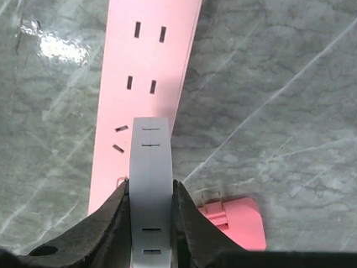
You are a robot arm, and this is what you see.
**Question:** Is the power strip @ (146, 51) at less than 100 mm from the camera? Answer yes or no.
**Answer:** No.

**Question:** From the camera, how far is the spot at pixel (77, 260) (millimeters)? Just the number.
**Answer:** 65

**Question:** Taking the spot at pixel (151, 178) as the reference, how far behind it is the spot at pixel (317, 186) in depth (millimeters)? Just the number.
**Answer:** 131

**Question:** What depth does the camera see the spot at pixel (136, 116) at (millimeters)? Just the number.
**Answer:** 187

